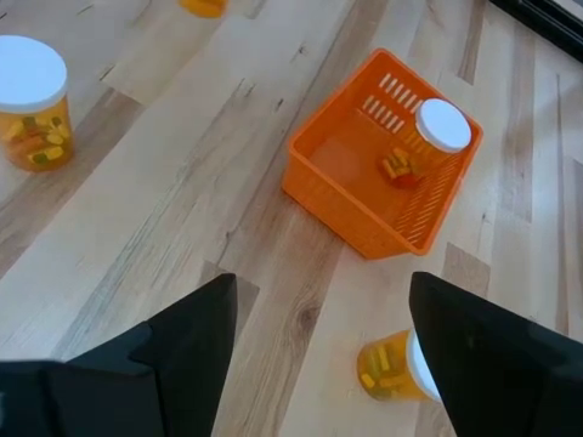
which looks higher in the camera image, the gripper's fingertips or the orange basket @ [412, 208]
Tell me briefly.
The orange basket @ [412, 208] is higher in the camera image.
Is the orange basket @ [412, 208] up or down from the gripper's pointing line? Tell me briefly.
It's down.
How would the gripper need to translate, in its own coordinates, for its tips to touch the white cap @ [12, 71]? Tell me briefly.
It needs 14.7 centimeters left, 6.0 centimeters up and 10.7 centimeters forward.
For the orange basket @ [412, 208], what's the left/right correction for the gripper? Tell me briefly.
About 8.5 centimeters right.
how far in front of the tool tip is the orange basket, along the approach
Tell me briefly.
20.2 centimeters ahead.
